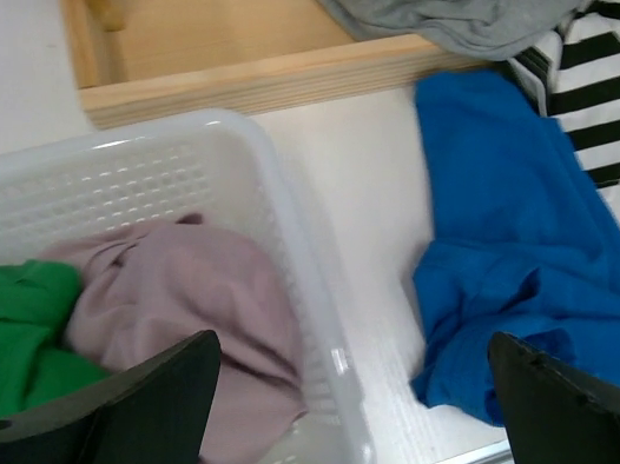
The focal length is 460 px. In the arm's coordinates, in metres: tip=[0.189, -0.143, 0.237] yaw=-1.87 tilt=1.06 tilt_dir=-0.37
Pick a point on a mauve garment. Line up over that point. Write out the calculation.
Mauve garment: at (164, 282)
Going straight down, the gripper lands at: (332, 359)
Error right in the picture ~ -0.097 m
Error up in the picture ~ 0.042 m
Picture right, in the arm's axes = (cos(yaw), sin(yaw)) = (cos(-1.87), sin(-1.87)) = (-0.295, -0.956)
Picture up, in the arm's axes = (-sin(yaw), cos(yaw)) = (0.956, -0.295)
Move = error right * picture right + error up * picture up = -0.097 * (-0.295, -0.956) + 0.042 * (0.956, -0.295) = (0.069, 0.080) m
Target = tip + move = (0.189, -0.143) + (0.069, 0.080) = (0.258, -0.063) m
Distance to move = sqrt(0.069**2 + 0.080**2) = 0.106 m
Lined up already (within 0.02 m)? 0.106 >= 0.02, so no
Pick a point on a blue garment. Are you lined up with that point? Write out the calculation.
Blue garment: at (531, 259)
Going straight down, the gripper lands at: (332, 359)
Error right in the picture ~ 0.161 m
Error up in the picture ~ 0.083 m
Picture right, in the arm's axes = (cos(yaw), sin(yaw)) = (cos(-1.87), sin(-1.87)) = (-0.295, -0.956)
Picture up, in the arm's axes = (-sin(yaw), cos(yaw)) = (0.956, -0.295)
Move = error right * picture right + error up * picture up = 0.161 * (-0.295, -0.956) + 0.083 * (0.956, -0.295) = (0.032, -0.178) m
Target = tip + move = (0.189, -0.143) + (0.032, -0.178) = (0.221, -0.321) m
Distance to move = sqrt(0.032**2 + (-0.178)**2) = 0.181 m
Lined up (within 0.02 m)? 0.181 >= 0.02, so no
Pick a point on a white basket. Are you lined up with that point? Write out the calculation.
White basket: at (209, 161)
Going straight down, the gripper lands at: (332, 359)
Error right in the picture ~ -0.085 m
Error up in the picture ~ 0.132 m
Picture right, in the arm's axes = (cos(yaw), sin(yaw)) = (cos(-1.87), sin(-1.87)) = (-0.295, -0.956)
Picture up, in the arm's axes = (-sin(yaw), cos(yaw)) = (0.956, -0.295)
Move = error right * picture right + error up * picture up = -0.085 * (-0.295, -0.956) + 0.132 * (0.956, -0.295) = (0.151, 0.042) m
Target = tip + move = (0.189, -0.143) + (0.151, 0.042) = (0.340, -0.101) m
Distance to move = sqrt(0.151**2 + 0.042**2) = 0.157 m
Lined up (within 0.02 m)? 0.157 >= 0.02, so no
